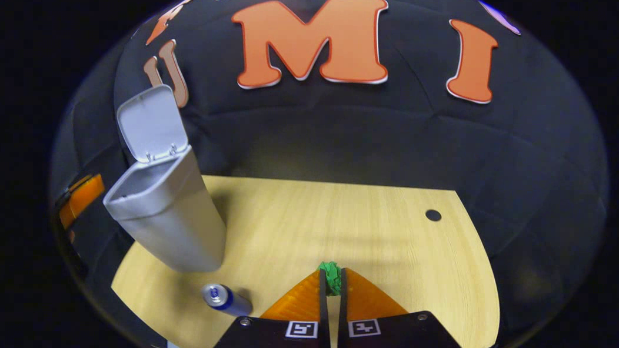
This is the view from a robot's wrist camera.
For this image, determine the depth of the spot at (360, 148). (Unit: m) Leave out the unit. 0.506
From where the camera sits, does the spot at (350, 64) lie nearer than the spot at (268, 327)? No.
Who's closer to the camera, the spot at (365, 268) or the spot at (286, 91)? spot at (365, 268)
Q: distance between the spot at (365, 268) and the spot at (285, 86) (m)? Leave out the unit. 0.516
